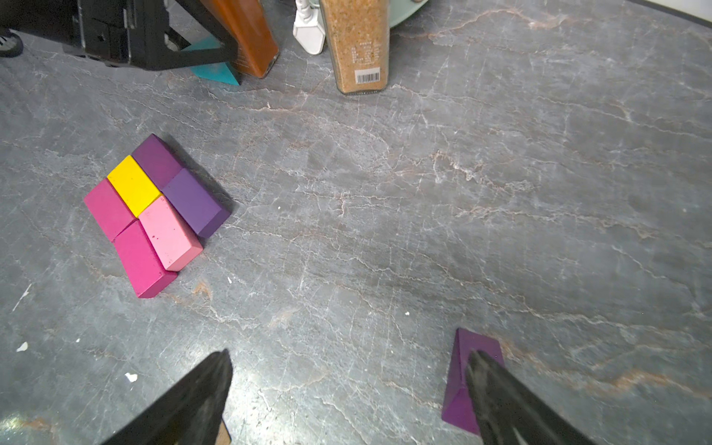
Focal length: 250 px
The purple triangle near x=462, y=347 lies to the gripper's right.
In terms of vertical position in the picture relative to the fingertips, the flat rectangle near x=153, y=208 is further up.
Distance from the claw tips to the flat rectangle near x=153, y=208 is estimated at 9 in.
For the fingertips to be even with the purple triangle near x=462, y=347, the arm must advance 2 in.
